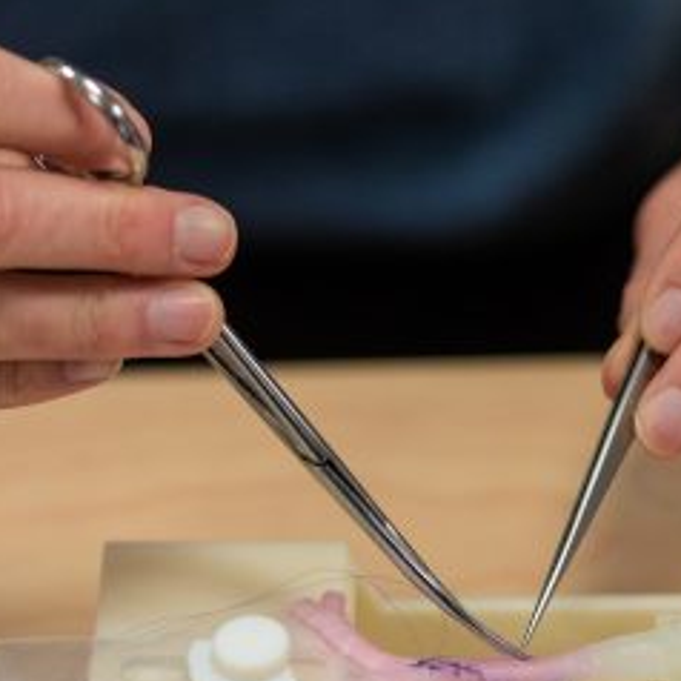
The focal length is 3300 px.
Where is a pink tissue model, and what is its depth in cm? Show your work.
Location: (433, 673)
Edges: (316, 650), (650, 679)
Size in the image = √((650 - 316)² + (679 - 650)²) = 335 px
Real size ≈ 5.7 cm
Depth = focal length × real size / size in the image = 3300 × 5.7 / 335 = 56.1 cm
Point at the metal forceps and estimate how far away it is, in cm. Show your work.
Location: (273, 390)
Edges: (44, 64), (507, 653)
Size in the image = √((507 - 44)² + (653 - 64)²) = 749 px
Real size ≈ 12.8 cm
Depth = focal length × real size / size in the image = 3300 × 12.8 / 749 = 56.4 cm
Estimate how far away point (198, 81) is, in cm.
70.3
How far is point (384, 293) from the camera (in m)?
0.74
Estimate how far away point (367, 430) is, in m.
0.66
